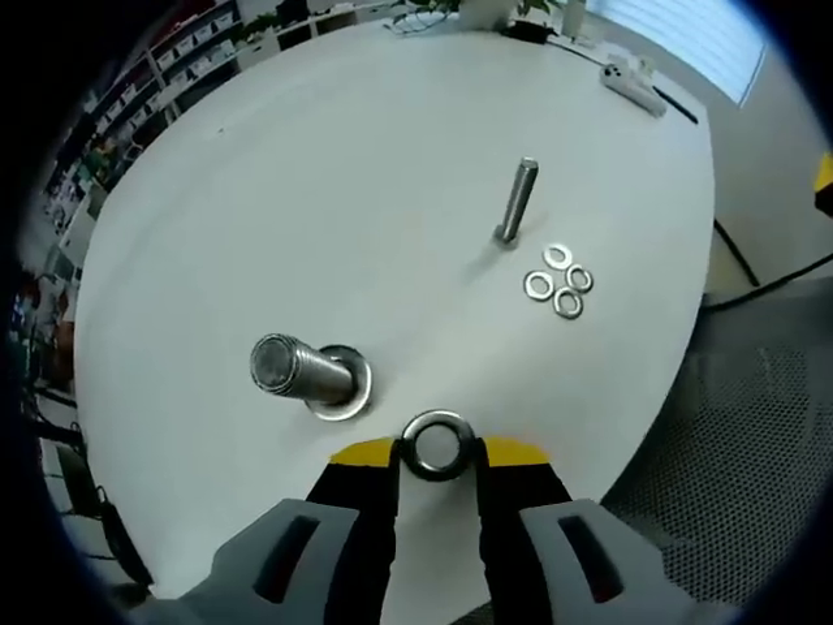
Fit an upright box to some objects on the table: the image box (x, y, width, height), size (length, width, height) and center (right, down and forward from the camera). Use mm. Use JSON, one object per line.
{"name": "thin metal bolt", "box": [493, 158, 46, 88], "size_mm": [12, 10, 61], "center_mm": [52, -55, 132]}

